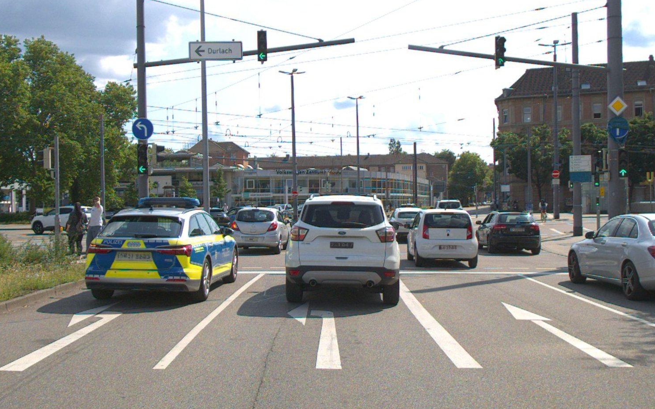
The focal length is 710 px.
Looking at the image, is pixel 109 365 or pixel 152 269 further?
pixel 152 269

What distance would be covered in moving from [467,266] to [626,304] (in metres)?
7.23

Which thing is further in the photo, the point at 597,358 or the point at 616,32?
the point at 616,32

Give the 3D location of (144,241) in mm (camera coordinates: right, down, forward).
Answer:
(-2681, 523, 10360)

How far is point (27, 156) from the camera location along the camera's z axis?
7647 cm

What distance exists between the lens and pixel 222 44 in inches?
789

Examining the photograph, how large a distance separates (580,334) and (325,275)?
3.54 meters

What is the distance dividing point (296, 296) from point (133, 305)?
8.17 feet

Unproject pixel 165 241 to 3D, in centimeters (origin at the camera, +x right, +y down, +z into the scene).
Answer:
(-241, 53, 1051)

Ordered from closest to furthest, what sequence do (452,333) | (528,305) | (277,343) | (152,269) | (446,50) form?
(277,343) < (452,333) < (152,269) < (528,305) < (446,50)

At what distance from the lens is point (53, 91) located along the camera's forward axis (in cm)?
7654

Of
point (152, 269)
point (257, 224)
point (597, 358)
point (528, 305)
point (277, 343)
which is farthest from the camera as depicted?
point (257, 224)

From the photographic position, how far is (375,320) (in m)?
9.67

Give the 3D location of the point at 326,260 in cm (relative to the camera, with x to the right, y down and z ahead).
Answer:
(-2, 78, 1050)

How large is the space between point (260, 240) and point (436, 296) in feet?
36.5

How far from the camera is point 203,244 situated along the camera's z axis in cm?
1109

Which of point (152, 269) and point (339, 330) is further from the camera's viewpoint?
point (152, 269)

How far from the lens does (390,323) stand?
9.45 meters

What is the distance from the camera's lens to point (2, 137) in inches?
2803

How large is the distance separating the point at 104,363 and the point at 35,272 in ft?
24.0

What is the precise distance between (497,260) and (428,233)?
3739 millimetres

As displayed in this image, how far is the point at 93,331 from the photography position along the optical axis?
340 inches

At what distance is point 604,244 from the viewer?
13917 millimetres
